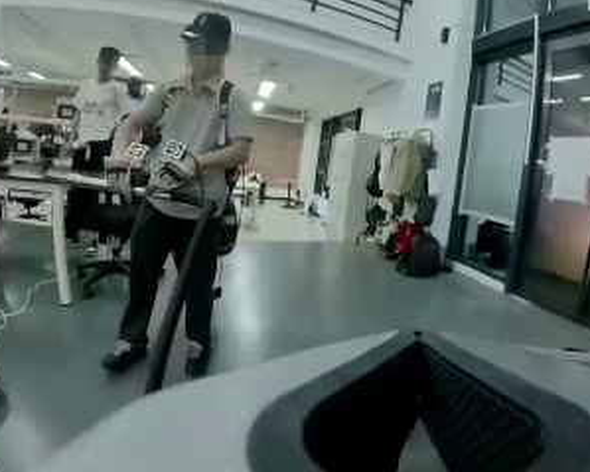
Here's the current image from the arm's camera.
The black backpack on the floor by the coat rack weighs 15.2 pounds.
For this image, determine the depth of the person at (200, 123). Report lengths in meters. 1.29 meters
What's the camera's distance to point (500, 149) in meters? 2.49 meters
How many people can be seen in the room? Two people.
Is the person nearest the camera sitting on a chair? No, the nearest person is standing.
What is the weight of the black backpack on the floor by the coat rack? 15.2 pounds.
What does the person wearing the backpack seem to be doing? Operating or demonstrating with handheld devices that carry square markers.
